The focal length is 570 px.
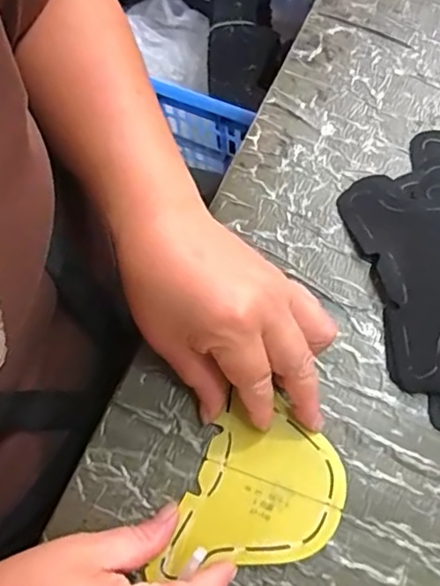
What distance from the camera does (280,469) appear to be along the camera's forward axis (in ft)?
1.076

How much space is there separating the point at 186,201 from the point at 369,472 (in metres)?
0.188

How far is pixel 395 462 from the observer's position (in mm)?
332

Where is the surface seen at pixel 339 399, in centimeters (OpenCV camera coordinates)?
(7.3, 6.3, 34.2)

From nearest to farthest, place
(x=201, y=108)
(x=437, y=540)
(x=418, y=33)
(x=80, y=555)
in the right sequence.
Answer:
1. (x=80, y=555)
2. (x=437, y=540)
3. (x=418, y=33)
4. (x=201, y=108)

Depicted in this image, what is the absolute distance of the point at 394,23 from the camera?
1.347 ft

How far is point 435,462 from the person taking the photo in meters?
0.331

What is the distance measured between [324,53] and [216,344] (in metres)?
0.248

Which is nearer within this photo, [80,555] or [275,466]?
[80,555]

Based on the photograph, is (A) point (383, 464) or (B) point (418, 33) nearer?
(A) point (383, 464)

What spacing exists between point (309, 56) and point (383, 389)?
0.794ft

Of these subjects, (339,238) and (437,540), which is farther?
(339,238)

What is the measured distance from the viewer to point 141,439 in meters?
0.338

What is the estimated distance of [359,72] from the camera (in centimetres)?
40.1

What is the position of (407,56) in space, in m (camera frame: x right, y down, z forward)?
(0.140, -0.176, 0.403)

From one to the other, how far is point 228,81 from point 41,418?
575 millimetres

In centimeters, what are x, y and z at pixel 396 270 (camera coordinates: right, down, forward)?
(11.1, -1.5, 34.8)

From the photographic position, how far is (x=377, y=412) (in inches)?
13.34

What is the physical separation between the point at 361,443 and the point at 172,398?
0.114 meters

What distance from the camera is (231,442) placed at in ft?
1.094

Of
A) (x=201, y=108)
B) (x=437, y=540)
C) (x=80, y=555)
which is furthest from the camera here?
(x=201, y=108)

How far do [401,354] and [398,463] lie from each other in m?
0.063

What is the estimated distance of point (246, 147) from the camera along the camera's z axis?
385 mm
